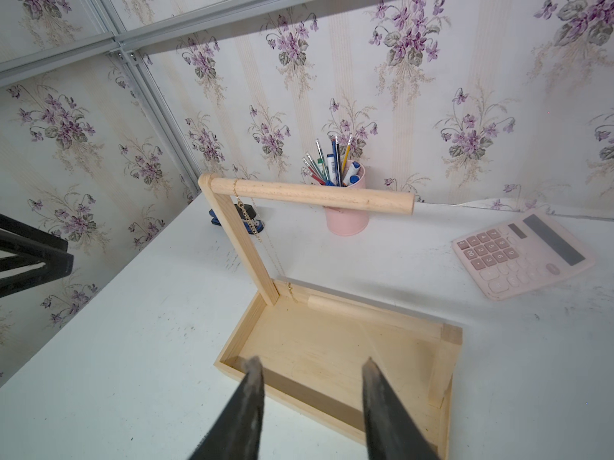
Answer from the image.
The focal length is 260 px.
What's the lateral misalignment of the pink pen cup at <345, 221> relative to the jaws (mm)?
Right: 70 millimetres.
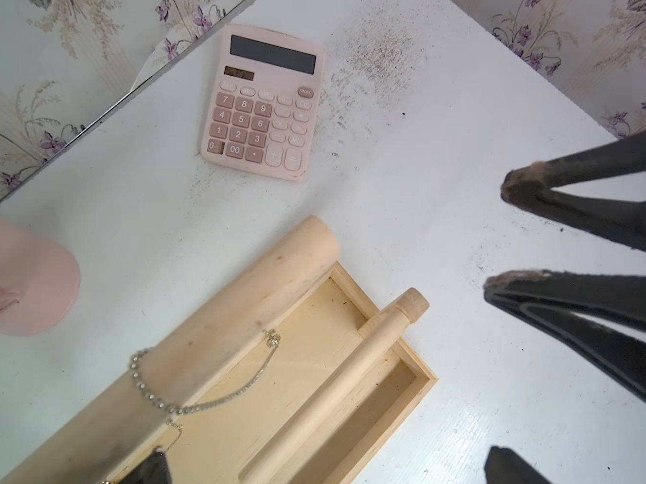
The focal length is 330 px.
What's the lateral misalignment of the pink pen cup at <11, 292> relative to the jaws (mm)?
Left: 247 millimetres.
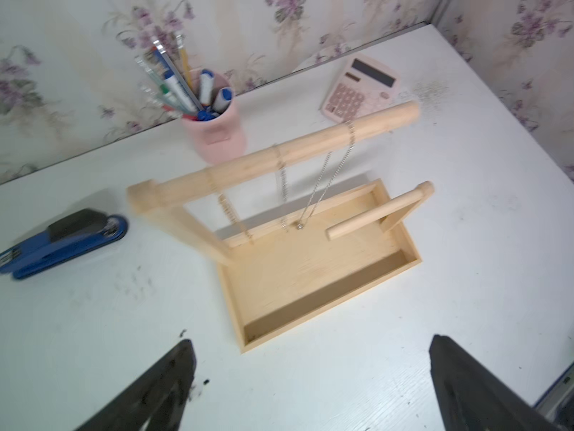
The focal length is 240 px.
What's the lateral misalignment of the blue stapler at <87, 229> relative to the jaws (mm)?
Left: 326 millimetres.
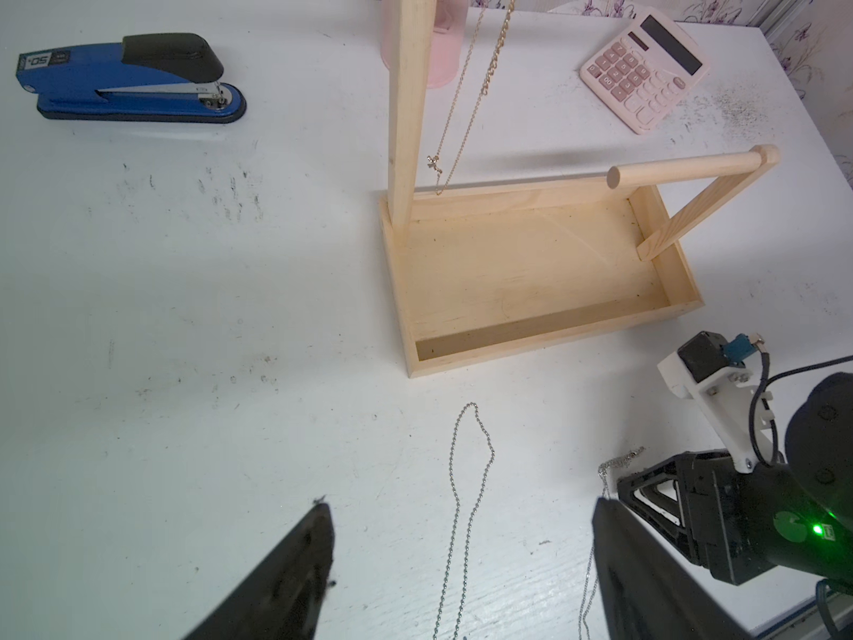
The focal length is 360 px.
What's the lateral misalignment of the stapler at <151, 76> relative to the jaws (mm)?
Left: 266 millimetres.
